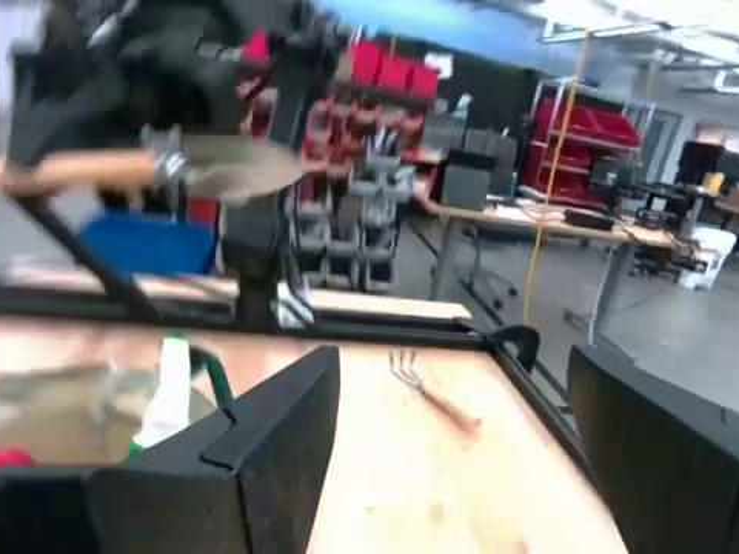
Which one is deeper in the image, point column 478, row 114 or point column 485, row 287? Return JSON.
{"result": "point column 478, row 114"}
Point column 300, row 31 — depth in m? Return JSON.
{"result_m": 0.60}
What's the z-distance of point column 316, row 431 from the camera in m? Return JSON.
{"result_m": 0.09}
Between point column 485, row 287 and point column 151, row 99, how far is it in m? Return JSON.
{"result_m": 3.49}
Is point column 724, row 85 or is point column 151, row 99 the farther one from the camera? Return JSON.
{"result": "point column 724, row 85"}
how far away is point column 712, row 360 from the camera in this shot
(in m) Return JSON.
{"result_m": 3.13}
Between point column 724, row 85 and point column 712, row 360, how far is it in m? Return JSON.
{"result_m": 3.10}
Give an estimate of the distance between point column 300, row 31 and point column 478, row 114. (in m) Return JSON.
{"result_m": 4.83}
